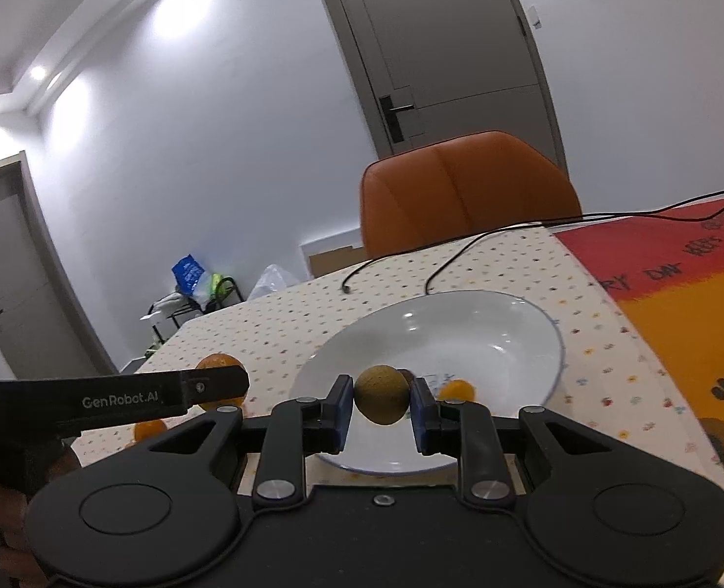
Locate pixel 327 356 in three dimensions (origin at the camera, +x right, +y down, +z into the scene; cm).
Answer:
(-3.1, 5.7, 33.0)

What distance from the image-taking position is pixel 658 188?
80.4cm

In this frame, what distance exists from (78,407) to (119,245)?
260.9cm

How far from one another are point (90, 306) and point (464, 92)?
2929 millimetres

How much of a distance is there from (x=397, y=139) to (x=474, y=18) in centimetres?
74.8

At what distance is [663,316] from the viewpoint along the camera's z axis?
25.1cm

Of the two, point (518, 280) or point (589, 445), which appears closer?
point (589, 445)

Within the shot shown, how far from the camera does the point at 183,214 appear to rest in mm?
1965

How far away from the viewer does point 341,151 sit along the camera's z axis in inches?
67.22

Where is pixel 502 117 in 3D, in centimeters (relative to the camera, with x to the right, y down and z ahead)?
(65.4, -84.5, 150.4)

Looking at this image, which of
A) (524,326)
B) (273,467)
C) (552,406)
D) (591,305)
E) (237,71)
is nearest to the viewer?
(273,467)

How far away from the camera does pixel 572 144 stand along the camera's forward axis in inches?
54.49

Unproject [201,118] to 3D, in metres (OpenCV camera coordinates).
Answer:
(-0.896, -0.964, 1.716)

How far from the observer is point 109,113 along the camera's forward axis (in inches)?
68.87

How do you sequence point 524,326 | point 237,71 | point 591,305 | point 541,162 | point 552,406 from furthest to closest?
point 237,71 > point 541,162 > point 591,305 > point 524,326 > point 552,406

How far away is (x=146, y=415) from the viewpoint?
0.125m

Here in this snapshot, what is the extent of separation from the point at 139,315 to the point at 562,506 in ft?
9.353

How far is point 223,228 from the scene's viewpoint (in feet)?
6.445

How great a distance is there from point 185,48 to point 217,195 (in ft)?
3.030

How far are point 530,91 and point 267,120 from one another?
1312 millimetres

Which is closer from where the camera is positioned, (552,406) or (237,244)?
(552,406)

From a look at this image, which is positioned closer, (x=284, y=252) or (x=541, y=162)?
(x=541, y=162)

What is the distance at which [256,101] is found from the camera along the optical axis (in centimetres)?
164.7
